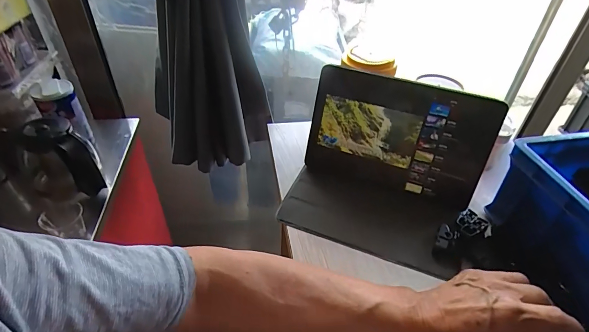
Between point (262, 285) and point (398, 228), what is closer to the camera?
point (262, 285)

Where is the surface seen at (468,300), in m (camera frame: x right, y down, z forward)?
(0.168, 0.130, 0.335)

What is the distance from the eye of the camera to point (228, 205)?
1.278 metres

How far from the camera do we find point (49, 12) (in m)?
0.623

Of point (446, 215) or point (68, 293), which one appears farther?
point (446, 215)

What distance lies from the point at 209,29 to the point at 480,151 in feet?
1.398

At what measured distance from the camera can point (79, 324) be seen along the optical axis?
0.243m

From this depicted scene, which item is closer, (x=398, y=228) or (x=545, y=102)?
(x=398, y=228)

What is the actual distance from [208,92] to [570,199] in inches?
20.73

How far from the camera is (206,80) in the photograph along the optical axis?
58.1 centimetres

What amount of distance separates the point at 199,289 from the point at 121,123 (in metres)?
0.524

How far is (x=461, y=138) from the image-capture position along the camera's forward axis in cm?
48.3

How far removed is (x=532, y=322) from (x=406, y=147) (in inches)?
10.60

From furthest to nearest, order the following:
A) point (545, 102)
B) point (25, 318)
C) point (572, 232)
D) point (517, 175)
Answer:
point (545, 102)
point (517, 175)
point (572, 232)
point (25, 318)

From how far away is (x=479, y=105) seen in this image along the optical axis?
1.501ft

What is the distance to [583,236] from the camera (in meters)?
0.364

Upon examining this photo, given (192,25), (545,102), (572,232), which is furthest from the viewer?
(545,102)

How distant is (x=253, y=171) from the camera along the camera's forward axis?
1117mm

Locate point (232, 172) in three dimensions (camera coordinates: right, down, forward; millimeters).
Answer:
(-210, 20, 1173)

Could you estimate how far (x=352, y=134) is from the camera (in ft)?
1.745

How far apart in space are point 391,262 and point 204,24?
428mm

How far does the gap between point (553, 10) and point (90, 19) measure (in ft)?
3.192

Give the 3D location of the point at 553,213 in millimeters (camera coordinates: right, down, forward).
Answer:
(299, 55, 399)
